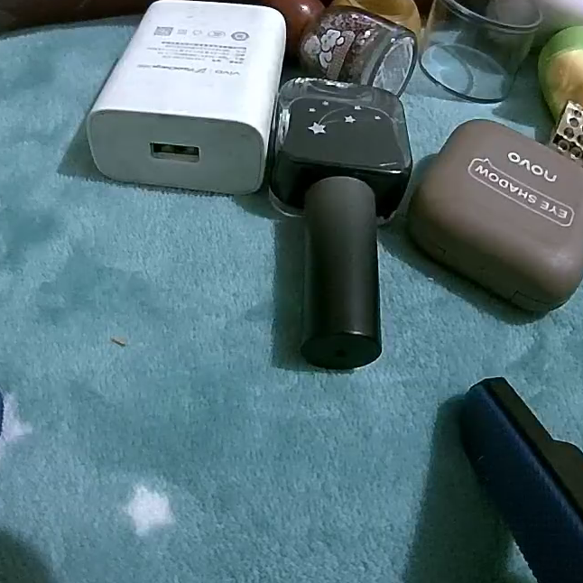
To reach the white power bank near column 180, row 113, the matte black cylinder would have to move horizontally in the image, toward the left.
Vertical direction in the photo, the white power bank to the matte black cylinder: down.
